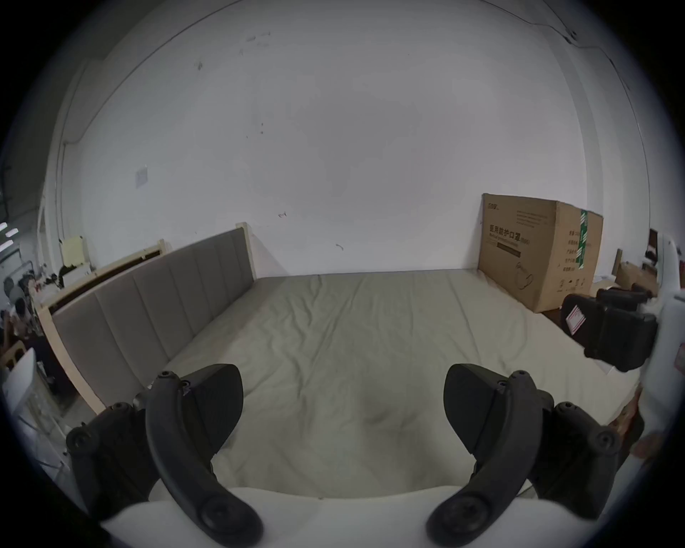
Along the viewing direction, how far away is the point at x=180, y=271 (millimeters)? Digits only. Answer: 631
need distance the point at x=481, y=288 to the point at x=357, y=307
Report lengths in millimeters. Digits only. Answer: 666
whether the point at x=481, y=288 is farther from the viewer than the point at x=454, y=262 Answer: No
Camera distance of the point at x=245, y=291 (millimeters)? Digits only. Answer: 1125
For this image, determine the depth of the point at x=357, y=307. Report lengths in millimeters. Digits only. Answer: 845
